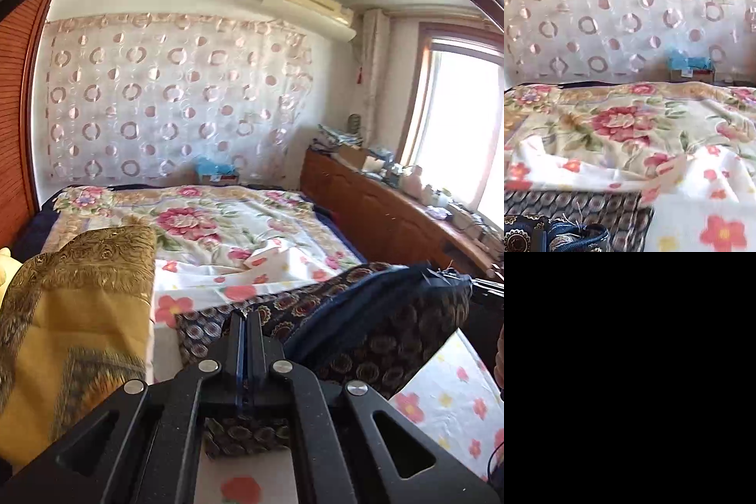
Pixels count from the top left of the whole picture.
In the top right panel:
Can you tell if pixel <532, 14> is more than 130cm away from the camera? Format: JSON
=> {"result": true}
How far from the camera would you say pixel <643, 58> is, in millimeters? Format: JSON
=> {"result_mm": 2055}
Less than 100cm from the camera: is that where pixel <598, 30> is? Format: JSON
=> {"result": false}
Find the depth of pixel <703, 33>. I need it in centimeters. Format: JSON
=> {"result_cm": 187.1}
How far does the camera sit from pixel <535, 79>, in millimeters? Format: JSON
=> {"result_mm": 2279}
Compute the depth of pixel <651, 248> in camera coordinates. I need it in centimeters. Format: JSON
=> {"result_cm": 31.6}
